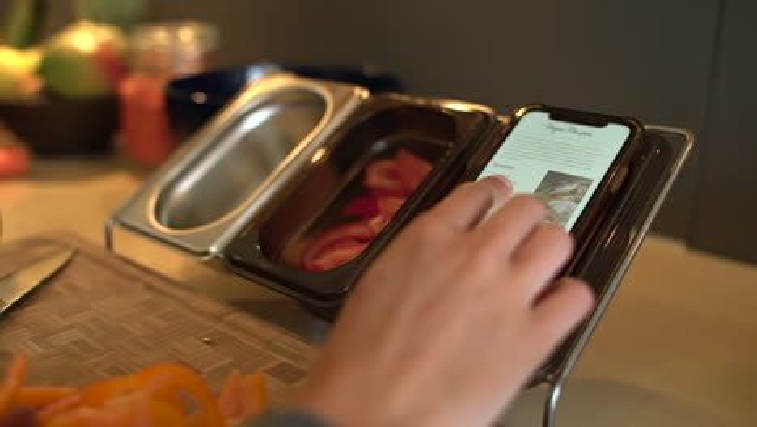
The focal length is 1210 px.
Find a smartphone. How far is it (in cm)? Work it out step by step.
Position in the image: (565, 162)
Edges: (476, 156), (628, 169)
Span in the image = sqrt((628 - 476)^2 + (169 - 156)^2) = 153 px
Physical span: about 7.6 cm
Depth = focal length * physical span / span in the image = 1210 * 7.6 / 153 = 60.1 cm
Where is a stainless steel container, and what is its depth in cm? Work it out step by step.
Position in the image: (236, 162)
Edges: (107, 243), (343, 84)
Span in the image = sqrt((343 - 107)^2 + (243 - 84)^2) = 285 px
Physical span: about 17.3 cm
Depth = focal length * physical span / span in the image = 1210 * 17.3 / 285 = 73.4 cm
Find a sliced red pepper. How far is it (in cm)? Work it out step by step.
Position in the image: (335, 236)
Edges: (301, 257), (374, 224)
Span in the image = sqrt((374 - 301)^2 + (257 - 224)^2) = 80 px
Physical span: about 4.4 cm
Depth = focal length * physical span / span in the image = 1210 * 4.4 / 80 = 66.5 cm
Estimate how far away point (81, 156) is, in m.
1.024
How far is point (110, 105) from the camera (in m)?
1.001
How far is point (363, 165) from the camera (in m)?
0.706
